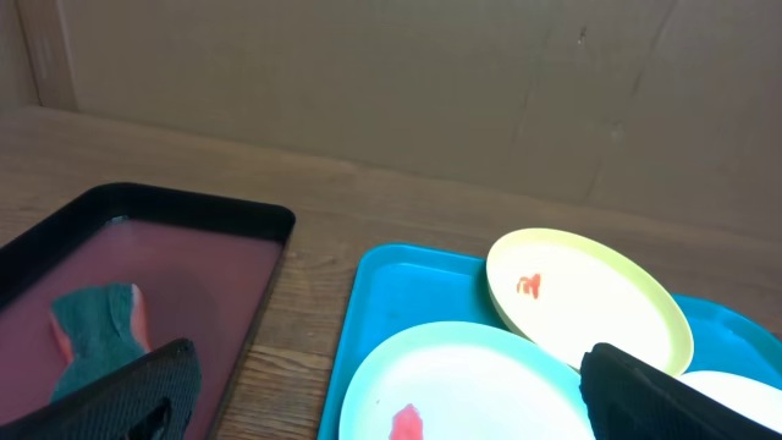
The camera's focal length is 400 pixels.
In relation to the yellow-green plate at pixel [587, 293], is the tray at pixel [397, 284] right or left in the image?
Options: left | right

left

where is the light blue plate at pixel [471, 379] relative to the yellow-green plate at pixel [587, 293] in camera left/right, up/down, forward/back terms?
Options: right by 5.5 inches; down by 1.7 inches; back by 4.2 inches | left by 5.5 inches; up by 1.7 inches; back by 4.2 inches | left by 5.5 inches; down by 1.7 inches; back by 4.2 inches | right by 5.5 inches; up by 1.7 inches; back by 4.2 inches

left by 5.5 inches; down by 1.7 inches; back by 4.2 inches

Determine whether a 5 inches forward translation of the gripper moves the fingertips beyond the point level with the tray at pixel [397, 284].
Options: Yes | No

No

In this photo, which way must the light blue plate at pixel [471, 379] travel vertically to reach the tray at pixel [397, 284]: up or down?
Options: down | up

up

